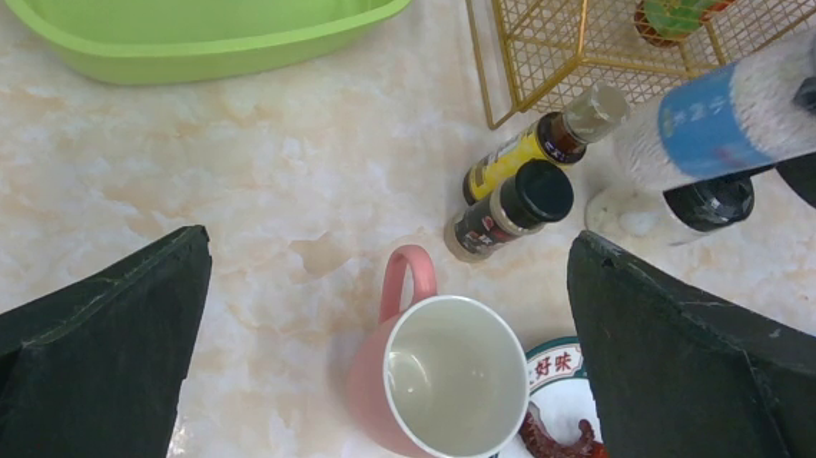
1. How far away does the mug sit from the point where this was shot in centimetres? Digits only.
38.7
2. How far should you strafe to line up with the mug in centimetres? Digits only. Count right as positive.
3.4
